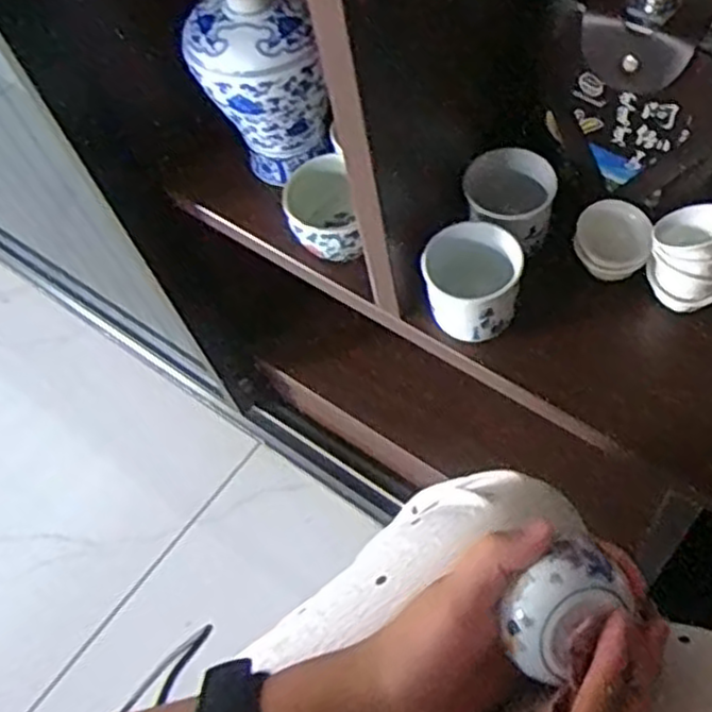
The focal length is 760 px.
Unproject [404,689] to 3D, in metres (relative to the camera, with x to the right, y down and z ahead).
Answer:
(0.022, 0.138, 0.335)

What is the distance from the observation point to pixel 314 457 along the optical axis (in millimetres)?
952

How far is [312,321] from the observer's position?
0.90m

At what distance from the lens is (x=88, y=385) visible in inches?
42.68

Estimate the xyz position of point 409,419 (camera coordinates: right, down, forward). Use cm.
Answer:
(6.5, 7.2, 90.1)

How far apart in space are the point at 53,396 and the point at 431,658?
87.0 centimetres

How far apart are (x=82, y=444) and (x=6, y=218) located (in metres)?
0.52

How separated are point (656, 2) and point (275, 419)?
0.68 metres

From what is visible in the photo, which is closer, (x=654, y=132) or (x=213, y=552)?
(x=654, y=132)

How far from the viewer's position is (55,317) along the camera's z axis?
3.699 ft

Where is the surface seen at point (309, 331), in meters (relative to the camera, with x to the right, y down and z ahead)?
(-0.050, -0.031, 0.905)

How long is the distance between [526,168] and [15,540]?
0.78m

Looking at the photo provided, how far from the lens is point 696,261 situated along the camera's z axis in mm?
477

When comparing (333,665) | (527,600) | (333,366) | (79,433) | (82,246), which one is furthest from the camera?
(82,246)

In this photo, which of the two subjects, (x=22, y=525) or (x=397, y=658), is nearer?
(x=397, y=658)

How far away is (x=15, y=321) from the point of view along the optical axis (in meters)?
1.14

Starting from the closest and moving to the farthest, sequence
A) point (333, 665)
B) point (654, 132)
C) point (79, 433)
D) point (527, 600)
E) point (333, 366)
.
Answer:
1. point (527, 600)
2. point (333, 665)
3. point (654, 132)
4. point (333, 366)
5. point (79, 433)

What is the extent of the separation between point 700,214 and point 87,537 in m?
0.79

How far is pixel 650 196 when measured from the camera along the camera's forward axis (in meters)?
0.52

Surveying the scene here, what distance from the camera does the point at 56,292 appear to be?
45.43 inches

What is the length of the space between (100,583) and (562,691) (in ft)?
2.37

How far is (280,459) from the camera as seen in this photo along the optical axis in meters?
0.96
